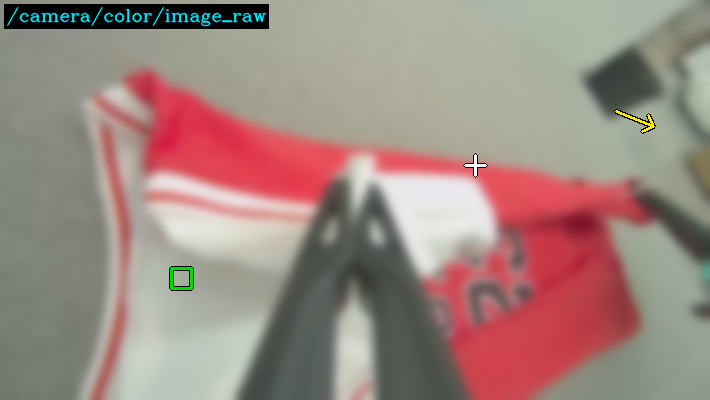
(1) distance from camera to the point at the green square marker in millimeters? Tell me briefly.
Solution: Around 181 millimetres.
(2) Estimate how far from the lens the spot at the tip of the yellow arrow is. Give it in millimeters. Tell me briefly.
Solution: Somewhere near 2277 millimetres.
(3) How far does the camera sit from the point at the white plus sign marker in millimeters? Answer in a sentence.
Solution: The depth is 329 millimetres.
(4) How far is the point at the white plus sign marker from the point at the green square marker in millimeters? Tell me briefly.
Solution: Looks like 236 millimetres.
